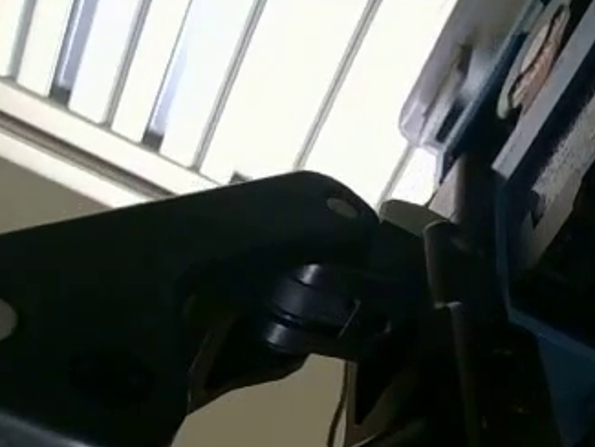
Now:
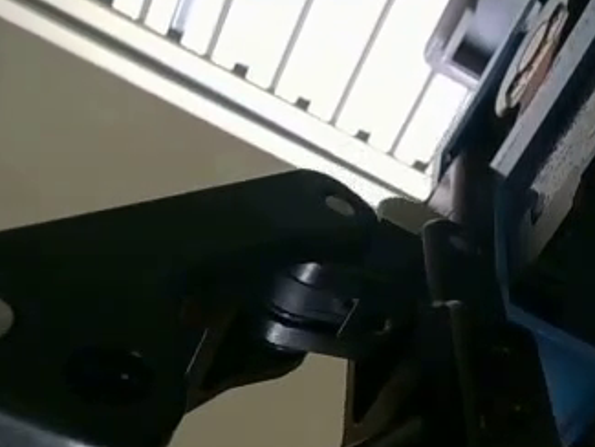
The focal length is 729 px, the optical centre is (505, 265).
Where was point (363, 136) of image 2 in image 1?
hidden
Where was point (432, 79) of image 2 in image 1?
[411, 164]
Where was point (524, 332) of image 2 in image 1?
on the gripper
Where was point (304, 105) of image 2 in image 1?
hidden
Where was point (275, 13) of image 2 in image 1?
[196, 81]
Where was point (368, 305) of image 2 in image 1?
on the gripper
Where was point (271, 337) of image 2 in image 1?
on the gripper
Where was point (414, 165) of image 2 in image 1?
hidden
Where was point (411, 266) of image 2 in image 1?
on the gripper
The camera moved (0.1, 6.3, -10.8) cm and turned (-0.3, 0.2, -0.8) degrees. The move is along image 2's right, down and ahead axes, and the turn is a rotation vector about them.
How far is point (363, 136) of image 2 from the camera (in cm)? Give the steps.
In image 1: hidden, so can't triangulate
Depth by eye ≈ 44.8 cm
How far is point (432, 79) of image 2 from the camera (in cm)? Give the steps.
In image 1: (411, 164)
Lens distortion: small
With the camera's turn undone = (411, 164) rotated by (0.3, -0.2, 0.8) degrees = (410, 159)
Parallax in y = 159 − 79 = 80 px
Pixels from centre = 159 − 265 = -106 px
Depth = (focal length × move down − pixels from centre × move ahead) / parallax = (729 × 6.3 − (-106) × (-10.8)) / 80 = (4592.7 − 1144.8) / 80 = 3447.9 / 80 = 43.1 cm
